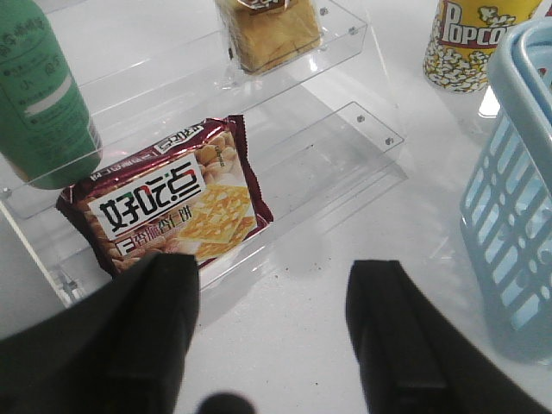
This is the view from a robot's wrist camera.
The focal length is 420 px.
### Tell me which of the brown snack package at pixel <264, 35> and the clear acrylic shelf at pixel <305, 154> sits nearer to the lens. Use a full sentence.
Of the brown snack package at pixel <264, 35> and the clear acrylic shelf at pixel <305, 154>, the one in front from the camera's view is the brown snack package.

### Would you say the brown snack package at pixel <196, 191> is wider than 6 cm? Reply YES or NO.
YES

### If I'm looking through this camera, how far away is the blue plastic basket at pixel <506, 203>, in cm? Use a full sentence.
The depth of the blue plastic basket at pixel <506, 203> is 32.1 cm.

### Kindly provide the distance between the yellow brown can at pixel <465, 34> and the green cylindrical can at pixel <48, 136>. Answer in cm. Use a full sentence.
The 3D distance between the yellow brown can at pixel <465, 34> and the green cylindrical can at pixel <48, 136> comes to 43.2 cm.

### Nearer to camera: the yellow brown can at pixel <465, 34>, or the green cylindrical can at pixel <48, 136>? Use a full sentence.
Weighing the yellow brown can at pixel <465, 34> against the green cylindrical can at pixel <48, 136> for camera distance, the nearer is the green cylindrical can.

